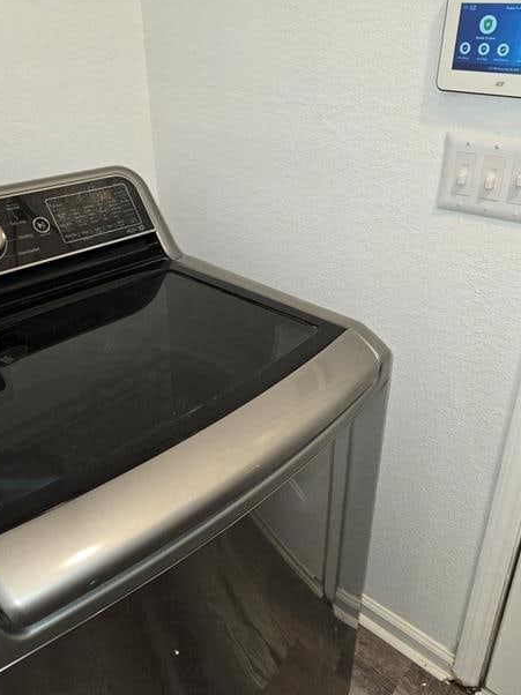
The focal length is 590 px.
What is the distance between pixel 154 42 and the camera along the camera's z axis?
49.5 inches

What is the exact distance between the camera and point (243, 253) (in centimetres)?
132

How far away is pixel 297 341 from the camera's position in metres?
0.89

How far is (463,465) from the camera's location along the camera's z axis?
115 cm

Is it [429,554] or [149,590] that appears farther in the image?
[429,554]

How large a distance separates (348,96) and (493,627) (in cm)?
114

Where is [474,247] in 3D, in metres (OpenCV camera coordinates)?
(0.35, -0.17, 0.96)

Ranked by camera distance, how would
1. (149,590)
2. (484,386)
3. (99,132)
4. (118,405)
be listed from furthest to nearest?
(99,132)
(484,386)
(118,405)
(149,590)

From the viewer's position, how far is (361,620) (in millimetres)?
1554

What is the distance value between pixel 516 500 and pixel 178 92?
108 centimetres

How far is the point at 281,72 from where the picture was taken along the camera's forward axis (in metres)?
1.06

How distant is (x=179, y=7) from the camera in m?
1.17

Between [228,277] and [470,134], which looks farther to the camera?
[228,277]

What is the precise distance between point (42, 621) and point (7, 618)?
36 millimetres

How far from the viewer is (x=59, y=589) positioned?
0.55 metres

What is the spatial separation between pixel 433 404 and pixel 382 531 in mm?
400

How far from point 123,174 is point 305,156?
0.35 m

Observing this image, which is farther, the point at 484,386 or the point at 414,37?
the point at 484,386

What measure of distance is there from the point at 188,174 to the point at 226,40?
315 millimetres

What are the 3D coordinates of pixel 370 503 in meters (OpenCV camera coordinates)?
(0.20, 0.29, 1.09)

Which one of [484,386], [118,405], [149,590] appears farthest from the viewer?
[484,386]

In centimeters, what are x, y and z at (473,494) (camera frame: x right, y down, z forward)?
(42, 29, 117)

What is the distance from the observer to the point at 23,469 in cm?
65
